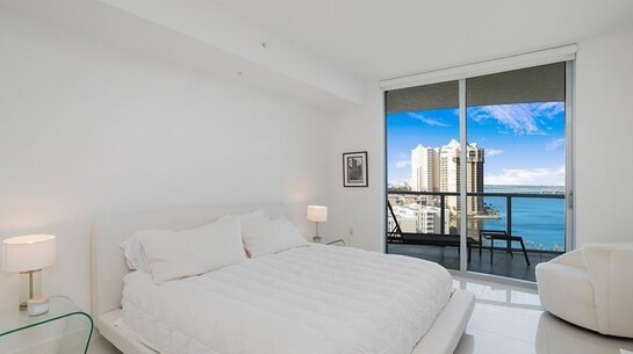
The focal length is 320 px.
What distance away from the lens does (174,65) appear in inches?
119

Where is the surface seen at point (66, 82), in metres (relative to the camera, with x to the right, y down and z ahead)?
(-1.84, -0.69, 2.30)

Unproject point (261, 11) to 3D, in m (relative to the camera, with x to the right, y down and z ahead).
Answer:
(-0.46, -1.40, 2.70)

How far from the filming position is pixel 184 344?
5.44ft

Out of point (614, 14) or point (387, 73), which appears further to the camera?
point (387, 73)

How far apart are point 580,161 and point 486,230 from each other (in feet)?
4.42

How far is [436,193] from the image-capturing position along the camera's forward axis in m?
4.76

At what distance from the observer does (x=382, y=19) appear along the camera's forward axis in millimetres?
2890

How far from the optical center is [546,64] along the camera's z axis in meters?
3.69

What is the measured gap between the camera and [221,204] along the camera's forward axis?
344 cm

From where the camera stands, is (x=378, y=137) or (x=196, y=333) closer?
(x=196, y=333)

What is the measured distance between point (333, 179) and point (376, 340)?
3728 millimetres

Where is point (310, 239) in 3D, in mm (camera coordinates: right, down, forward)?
(-91, 926, 4677)

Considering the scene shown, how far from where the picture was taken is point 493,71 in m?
3.91

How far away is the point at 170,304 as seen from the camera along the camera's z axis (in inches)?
73.7

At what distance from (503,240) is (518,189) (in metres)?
0.70

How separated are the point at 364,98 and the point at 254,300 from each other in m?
3.65

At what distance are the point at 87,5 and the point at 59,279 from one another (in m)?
1.89

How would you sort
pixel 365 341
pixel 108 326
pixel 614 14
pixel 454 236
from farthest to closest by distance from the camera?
pixel 454 236, pixel 614 14, pixel 108 326, pixel 365 341

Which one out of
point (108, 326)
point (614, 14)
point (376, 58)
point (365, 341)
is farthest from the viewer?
point (376, 58)

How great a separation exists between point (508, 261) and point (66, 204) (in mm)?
4921

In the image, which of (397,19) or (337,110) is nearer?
(397,19)

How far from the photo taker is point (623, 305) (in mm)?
2507
